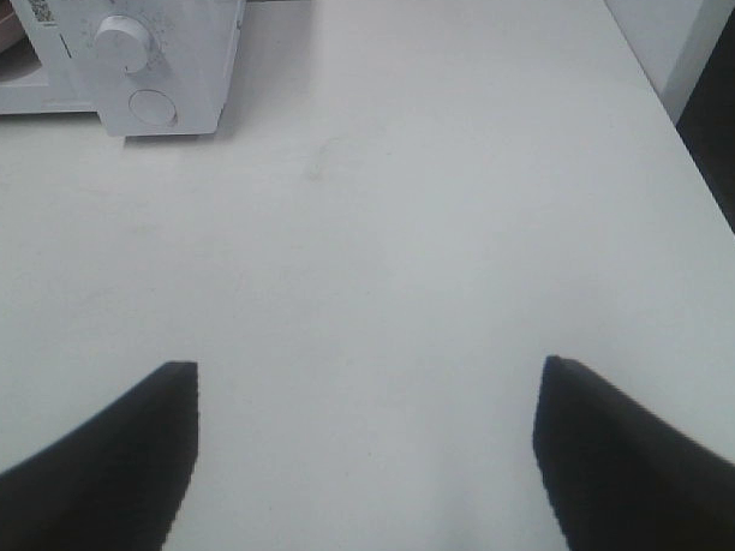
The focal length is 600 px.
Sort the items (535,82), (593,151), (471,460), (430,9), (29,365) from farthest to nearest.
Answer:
(430,9) > (535,82) > (593,151) > (29,365) > (471,460)

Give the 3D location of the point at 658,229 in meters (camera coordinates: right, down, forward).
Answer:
(0.222, -0.035, 0.461)

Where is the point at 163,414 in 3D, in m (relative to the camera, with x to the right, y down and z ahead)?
(-0.033, 0.023, 0.100)

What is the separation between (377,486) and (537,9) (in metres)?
0.547

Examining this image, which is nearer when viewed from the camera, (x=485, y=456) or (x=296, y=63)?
(x=485, y=456)

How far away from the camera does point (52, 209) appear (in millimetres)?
483

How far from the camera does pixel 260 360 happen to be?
0.398 metres

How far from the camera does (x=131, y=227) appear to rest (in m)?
0.470

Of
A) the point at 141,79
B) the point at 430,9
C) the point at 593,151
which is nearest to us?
the point at 141,79

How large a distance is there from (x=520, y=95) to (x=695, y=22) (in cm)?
15.5

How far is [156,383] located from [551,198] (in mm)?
428

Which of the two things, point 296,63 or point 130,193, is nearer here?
point 130,193

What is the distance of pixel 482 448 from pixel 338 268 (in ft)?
0.529

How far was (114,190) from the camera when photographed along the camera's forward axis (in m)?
0.495

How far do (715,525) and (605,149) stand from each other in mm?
500

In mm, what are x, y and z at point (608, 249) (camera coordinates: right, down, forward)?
(179, -20, 449)

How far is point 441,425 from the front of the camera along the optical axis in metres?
0.369

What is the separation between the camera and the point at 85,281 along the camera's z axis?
0.440 meters

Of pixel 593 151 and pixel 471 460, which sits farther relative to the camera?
pixel 593 151

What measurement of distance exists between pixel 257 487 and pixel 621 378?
23.3cm

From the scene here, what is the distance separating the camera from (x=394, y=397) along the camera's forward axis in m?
0.380

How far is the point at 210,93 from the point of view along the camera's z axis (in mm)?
486

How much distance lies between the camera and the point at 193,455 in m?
0.116
